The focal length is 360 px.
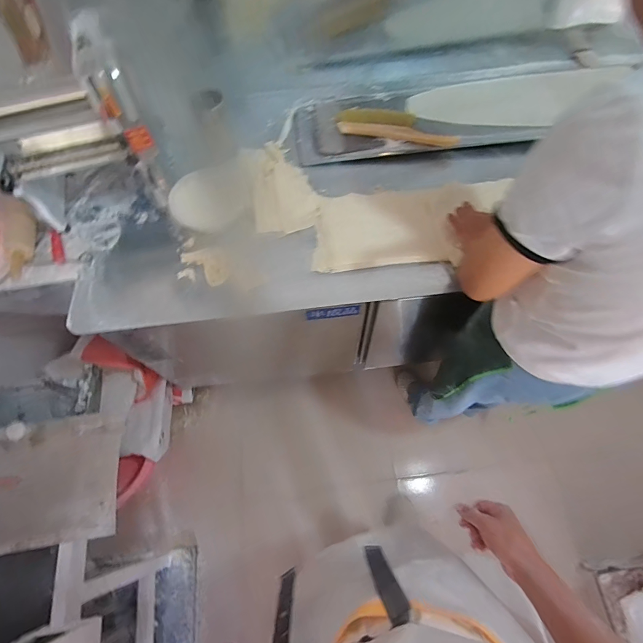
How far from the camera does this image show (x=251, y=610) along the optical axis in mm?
1266

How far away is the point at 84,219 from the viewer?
1.00 metres

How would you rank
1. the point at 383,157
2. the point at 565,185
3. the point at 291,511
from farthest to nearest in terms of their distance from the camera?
1. the point at 291,511
2. the point at 383,157
3. the point at 565,185

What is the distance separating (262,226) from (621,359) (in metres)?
0.80

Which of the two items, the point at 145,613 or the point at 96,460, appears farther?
the point at 145,613

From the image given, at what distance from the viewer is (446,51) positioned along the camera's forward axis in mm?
1244

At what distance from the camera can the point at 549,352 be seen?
25.02 inches

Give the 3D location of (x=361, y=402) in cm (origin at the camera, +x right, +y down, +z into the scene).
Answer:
(17.5, 35.1, 157.9)

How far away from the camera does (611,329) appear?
0.51 meters

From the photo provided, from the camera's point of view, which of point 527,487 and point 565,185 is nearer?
point 565,185

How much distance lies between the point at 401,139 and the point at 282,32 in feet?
2.09

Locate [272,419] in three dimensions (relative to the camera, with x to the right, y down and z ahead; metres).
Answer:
(-0.197, 0.395, 1.463)

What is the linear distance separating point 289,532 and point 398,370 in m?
0.78

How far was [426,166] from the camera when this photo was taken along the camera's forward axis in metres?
1.09

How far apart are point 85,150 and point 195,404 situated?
3.511 feet

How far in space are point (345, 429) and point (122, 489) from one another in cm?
90.5

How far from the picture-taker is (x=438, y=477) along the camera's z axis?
151.8 centimetres

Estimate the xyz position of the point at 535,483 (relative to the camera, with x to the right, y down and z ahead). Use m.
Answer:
(0.864, 0.654, 1.466)

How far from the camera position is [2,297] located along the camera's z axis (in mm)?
945

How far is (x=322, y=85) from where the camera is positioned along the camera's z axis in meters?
1.24

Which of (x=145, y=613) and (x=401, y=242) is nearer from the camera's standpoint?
(x=401, y=242)

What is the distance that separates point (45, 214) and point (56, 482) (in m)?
0.68

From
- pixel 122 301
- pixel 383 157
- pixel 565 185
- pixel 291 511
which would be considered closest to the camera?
pixel 565 185
